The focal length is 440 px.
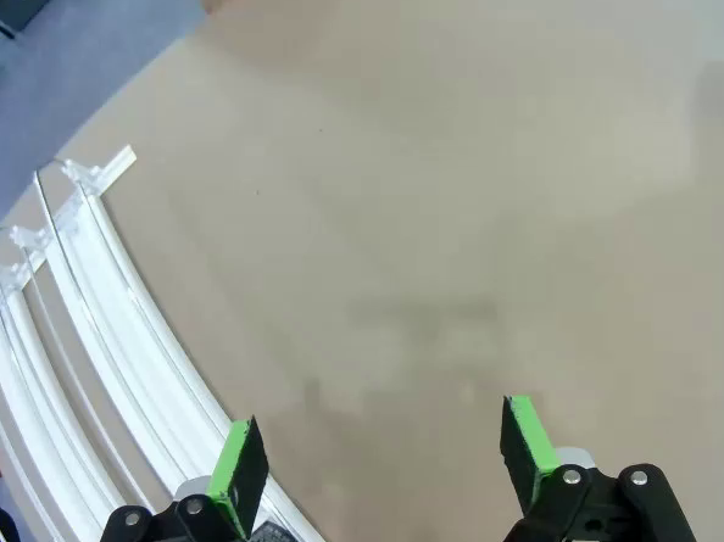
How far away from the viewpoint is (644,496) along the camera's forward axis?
0.076 m

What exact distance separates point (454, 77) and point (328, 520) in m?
0.289

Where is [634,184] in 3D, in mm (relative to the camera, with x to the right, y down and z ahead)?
(171, -57, 238)

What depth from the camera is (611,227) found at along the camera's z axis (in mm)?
236

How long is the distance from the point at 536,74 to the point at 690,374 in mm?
217

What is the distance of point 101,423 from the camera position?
0.263 m

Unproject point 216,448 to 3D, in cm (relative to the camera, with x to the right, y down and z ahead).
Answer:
(-9.0, 10.8, 24.6)

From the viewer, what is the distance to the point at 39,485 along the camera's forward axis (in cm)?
26.4

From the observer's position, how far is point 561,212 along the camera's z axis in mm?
242

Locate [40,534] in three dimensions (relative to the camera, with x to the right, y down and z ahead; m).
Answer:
(-0.281, 0.222, 0.258)

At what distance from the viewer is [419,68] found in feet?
0.893

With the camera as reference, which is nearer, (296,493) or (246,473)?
(246,473)

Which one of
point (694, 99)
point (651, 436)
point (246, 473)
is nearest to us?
point (246, 473)

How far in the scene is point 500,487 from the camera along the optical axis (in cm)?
22.0

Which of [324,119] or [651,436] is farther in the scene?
[324,119]

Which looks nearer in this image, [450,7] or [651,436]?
[651,436]

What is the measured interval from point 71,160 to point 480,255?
1.083ft

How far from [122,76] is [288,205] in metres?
1.301

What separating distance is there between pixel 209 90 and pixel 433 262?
0.676ft

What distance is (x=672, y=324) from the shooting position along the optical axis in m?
0.220

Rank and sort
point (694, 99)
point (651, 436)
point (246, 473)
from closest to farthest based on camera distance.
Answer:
point (246, 473) → point (651, 436) → point (694, 99)

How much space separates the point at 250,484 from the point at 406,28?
0.293 metres

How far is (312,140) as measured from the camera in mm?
274
